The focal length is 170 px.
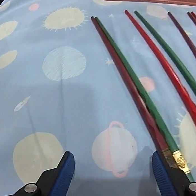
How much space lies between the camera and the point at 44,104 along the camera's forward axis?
0.155m

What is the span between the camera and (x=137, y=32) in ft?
0.661

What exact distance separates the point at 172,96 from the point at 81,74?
9.0 cm

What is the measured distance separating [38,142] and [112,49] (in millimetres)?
121

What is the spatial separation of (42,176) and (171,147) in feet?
0.309

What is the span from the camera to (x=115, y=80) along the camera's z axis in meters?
0.163

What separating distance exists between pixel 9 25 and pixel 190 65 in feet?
0.900

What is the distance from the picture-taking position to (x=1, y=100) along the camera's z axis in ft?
0.531

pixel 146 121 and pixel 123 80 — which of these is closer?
pixel 146 121

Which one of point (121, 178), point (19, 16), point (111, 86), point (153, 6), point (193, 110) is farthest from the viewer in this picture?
point (19, 16)

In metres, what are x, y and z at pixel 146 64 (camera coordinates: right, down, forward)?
(0.049, -0.034, 0.170)

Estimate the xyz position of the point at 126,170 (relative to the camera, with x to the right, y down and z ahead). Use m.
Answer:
(0.020, 0.053, 0.117)

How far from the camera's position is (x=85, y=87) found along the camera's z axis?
161 mm

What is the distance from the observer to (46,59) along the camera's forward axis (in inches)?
7.41

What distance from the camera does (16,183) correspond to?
0.117 meters

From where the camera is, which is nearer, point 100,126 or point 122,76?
point 100,126

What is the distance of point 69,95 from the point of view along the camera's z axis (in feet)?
0.518
